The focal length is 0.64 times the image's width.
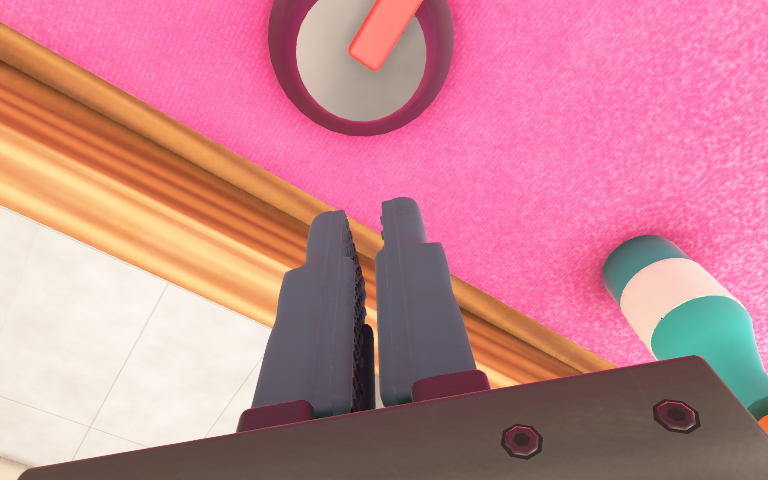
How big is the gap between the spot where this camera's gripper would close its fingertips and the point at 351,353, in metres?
0.061

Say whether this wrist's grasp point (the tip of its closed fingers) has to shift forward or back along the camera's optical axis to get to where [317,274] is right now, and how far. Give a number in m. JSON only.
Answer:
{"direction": "back", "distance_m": 0.037}

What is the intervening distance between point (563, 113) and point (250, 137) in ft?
0.676

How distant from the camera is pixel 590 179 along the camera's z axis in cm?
34.9

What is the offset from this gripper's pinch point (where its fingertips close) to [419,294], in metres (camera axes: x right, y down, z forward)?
(0.011, 0.010, -0.051)

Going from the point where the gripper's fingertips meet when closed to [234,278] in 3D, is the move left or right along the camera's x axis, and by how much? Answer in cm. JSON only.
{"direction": "left", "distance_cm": 9.1}

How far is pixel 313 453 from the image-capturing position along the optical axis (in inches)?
2.46

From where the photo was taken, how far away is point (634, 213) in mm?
364

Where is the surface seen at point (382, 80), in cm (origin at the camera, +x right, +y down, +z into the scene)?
(-0.1, -8.5, 26.5)

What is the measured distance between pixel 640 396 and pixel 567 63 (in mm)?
292

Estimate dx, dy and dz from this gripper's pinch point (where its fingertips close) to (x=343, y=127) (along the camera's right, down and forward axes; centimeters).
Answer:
(-2.2, -7.1, 15.4)

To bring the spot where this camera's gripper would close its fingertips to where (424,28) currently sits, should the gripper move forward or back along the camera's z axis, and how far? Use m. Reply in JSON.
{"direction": "forward", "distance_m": 0.103}

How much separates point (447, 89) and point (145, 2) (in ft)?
0.603

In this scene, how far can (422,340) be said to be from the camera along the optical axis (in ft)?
0.294

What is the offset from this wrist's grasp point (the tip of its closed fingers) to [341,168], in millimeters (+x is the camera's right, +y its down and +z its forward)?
(-25, -50, 185)

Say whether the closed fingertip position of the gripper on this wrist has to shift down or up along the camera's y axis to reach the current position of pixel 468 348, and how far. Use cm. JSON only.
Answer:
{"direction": "down", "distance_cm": 1.8}

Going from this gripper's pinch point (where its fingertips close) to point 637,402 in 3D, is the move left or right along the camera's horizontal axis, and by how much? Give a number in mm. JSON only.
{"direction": "right", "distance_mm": 34}

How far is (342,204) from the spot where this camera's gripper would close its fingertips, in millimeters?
202

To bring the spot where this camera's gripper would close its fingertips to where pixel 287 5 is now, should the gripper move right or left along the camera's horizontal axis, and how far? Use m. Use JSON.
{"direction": "left", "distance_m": 0.049}

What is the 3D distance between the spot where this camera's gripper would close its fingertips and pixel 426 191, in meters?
0.202
